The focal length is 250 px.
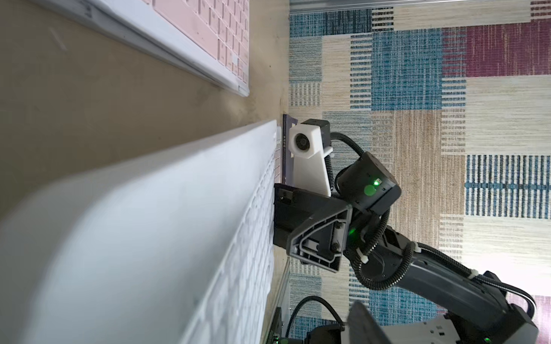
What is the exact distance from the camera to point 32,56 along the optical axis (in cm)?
8.8

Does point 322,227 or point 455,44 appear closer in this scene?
point 322,227

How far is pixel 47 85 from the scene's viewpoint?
93 millimetres

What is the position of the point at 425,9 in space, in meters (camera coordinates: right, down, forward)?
(0.413, -0.417, 0.634)

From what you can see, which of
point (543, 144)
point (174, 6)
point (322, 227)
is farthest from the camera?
point (543, 144)

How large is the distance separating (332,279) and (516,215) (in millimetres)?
520

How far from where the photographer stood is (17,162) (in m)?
0.09

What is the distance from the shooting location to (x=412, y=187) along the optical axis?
2.259 feet

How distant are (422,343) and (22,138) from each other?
21.51 inches

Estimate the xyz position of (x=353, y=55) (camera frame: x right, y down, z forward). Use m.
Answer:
(0.226, -0.314, 0.685)

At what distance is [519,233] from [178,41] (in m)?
0.89

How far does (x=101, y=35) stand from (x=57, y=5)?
20mm

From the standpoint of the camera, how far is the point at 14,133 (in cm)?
8.6

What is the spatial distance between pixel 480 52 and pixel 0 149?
0.88 meters

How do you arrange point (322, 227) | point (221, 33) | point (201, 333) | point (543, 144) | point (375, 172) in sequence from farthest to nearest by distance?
1. point (543, 144)
2. point (375, 172)
3. point (322, 227)
4. point (221, 33)
5. point (201, 333)

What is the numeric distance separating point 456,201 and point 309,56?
559 millimetres

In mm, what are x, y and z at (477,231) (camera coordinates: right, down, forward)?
(546, 148, 662)

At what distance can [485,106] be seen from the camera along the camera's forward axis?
0.63 m

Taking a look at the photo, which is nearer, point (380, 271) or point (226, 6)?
point (226, 6)

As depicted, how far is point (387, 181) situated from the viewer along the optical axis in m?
0.32

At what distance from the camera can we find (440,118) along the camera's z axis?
2.150ft

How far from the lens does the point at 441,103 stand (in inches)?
25.63

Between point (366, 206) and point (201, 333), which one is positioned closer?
point (201, 333)
